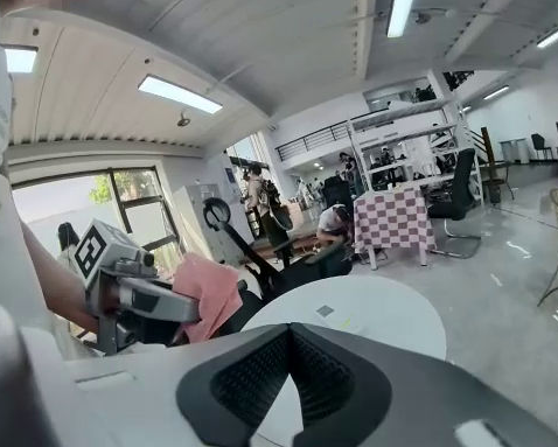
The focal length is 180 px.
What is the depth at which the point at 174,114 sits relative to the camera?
234.7 centimetres

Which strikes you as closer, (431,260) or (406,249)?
(431,260)

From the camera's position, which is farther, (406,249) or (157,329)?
(406,249)

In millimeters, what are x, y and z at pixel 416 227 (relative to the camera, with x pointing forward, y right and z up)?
(1278, 1183, -11)

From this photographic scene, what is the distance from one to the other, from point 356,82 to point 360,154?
1.592 meters

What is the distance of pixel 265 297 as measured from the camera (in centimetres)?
102.0

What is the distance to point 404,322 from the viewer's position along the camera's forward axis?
11.04 inches

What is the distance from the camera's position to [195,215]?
2922 mm

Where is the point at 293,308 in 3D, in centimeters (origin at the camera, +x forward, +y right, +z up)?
(49.0, 4.1, -25.5)

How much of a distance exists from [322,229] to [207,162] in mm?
3224

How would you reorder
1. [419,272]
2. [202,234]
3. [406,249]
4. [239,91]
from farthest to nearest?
[202,234] > [239,91] > [406,249] > [419,272]

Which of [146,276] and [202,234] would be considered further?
[202,234]

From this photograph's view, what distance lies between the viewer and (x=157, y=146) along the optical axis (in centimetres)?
281.0

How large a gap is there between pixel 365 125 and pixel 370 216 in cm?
196.9

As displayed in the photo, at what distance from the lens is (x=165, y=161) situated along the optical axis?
9.824ft

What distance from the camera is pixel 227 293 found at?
0.616 feet

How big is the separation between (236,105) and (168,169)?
5.529 feet

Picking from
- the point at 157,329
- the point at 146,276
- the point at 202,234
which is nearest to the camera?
the point at 157,329

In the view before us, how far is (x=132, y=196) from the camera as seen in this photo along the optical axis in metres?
2.585

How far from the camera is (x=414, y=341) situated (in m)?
0.225

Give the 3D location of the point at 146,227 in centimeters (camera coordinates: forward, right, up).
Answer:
(270.9, -230.1, -2.4)

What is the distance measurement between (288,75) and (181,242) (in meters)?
3.452

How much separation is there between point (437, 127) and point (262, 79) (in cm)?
279.6
